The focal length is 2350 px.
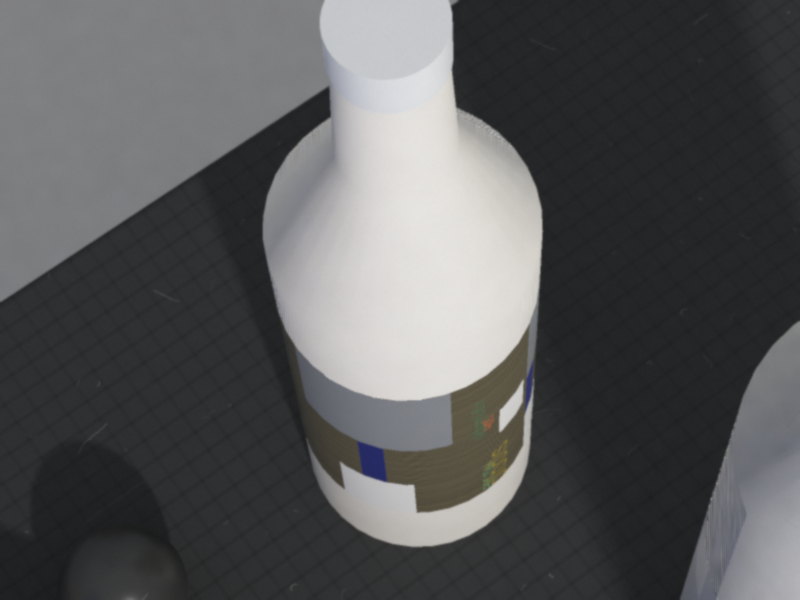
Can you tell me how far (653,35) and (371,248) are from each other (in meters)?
0.299

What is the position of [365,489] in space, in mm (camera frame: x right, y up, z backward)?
(-11, -60, -747)

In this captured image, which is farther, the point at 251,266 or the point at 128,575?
the point at 251,266

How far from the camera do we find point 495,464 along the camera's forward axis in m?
0.744

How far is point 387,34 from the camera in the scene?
1.737 feet

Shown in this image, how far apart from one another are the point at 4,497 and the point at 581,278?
0.215 meters

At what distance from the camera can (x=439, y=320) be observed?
2.021 ft

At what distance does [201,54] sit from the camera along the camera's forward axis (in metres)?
1.565

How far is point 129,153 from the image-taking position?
1.540 meters

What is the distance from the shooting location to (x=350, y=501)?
30.38 inches

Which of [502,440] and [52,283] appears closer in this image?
[502,440]

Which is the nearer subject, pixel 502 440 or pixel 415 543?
pixel 502 440

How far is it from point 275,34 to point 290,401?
2.568ft

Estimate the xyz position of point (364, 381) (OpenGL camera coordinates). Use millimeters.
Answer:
(-10, -22, -648)

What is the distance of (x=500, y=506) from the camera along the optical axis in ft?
2.601

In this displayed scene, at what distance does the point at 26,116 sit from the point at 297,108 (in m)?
0.725

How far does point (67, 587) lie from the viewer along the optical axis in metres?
0.758

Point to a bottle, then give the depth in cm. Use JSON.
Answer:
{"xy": [406, 283], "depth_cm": 60.5}
